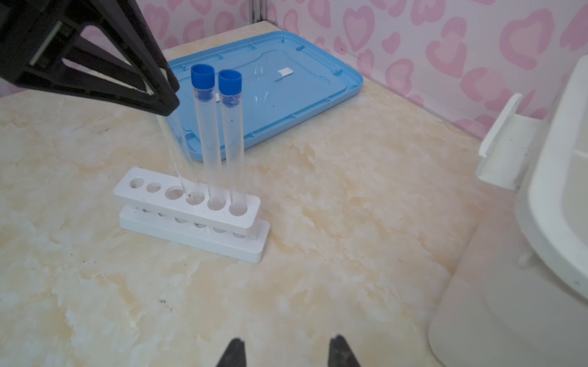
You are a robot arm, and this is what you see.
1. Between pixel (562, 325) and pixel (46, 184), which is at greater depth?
pixel (46, 184)
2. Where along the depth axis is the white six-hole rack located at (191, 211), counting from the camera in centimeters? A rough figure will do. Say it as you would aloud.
twenty-five centimetres
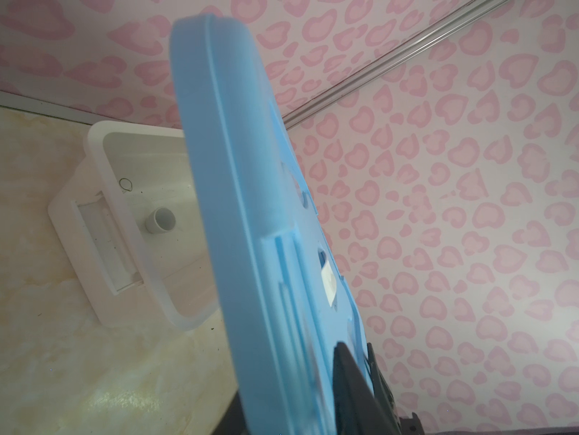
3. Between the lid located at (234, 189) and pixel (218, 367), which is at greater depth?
pixel (218, 367)
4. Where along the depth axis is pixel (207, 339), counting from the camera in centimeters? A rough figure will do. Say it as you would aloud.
fifty centimetres
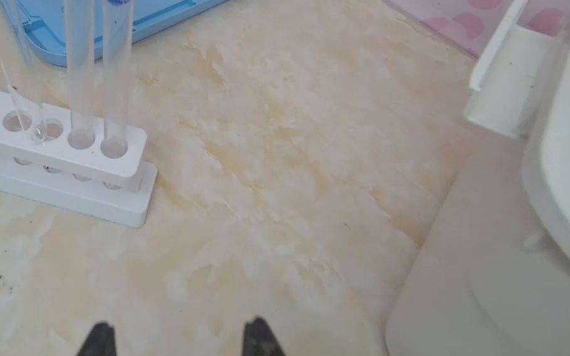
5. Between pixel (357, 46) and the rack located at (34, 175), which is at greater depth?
pixel (357, 46)
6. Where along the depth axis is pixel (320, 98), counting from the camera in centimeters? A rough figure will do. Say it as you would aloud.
forty centimetres
